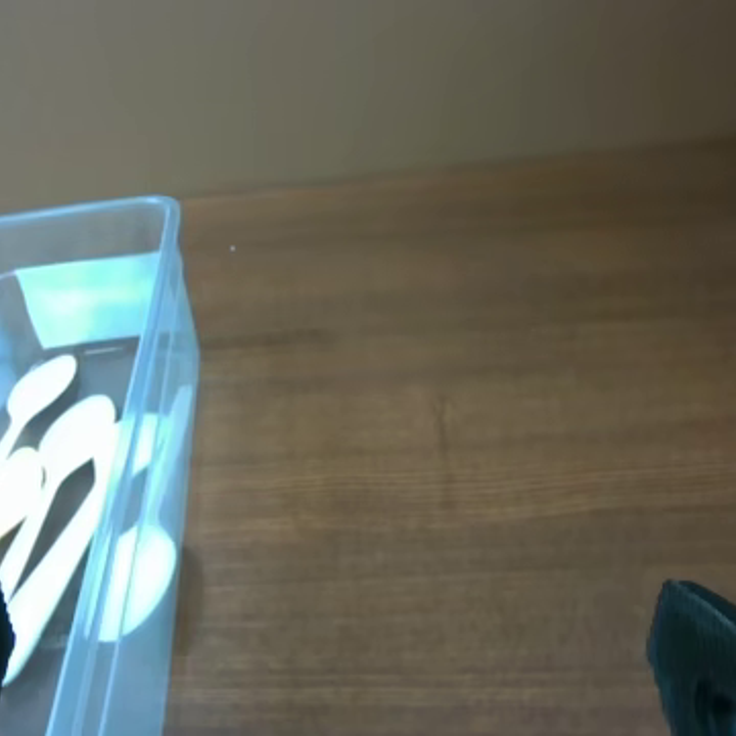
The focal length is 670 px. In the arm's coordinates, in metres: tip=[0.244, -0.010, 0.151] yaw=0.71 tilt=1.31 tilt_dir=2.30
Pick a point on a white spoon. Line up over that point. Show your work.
White spoon: pixel (19, 483)
Where the gripper would land: below the picture
Error right in the picture ≈ -0.170 m
Error up in the picture ≈ 0.167 m
Picture right, in the arm's axes = (cos(yaw), sin(yaw)) = (cos(0.71), sin(0.71)) = (0.758, 0.652)
Picture up, in the arm's axes = (-sin(yaw), cos(yaw)) = (-0.652, 0.758)
Move = error right × picture right + error up × picture up = -0.170 × (0.758, 0.652) + 0.167 × (-0.652, 0.758) = (-0.238, 0.016) m
New position = tip + move = (0.244, -0.010) + (-0.238, 0.016) = (0.006, 0.006) m
Length of the move = √((-0.238)² + 0.016²) = 0.239 m
Lined up already (within 0.02 m)? 0.239 ≥ 0.02, so no
